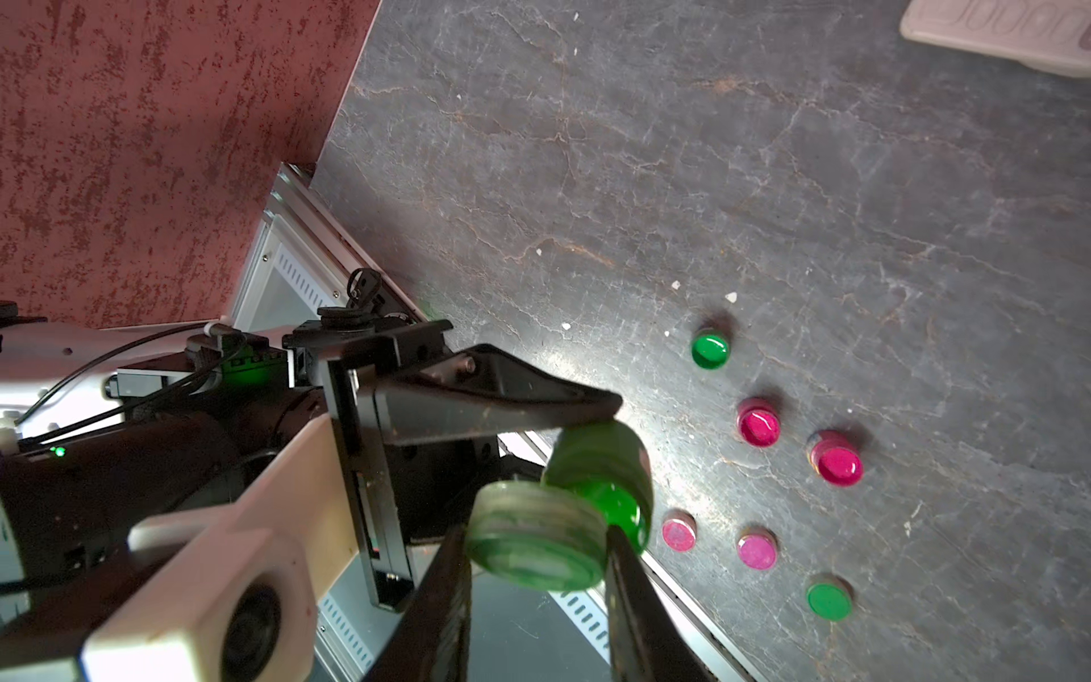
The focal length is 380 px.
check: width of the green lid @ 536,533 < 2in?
yep
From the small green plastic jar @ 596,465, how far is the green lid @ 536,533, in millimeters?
33
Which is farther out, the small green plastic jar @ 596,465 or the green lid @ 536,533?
small green plastic jar
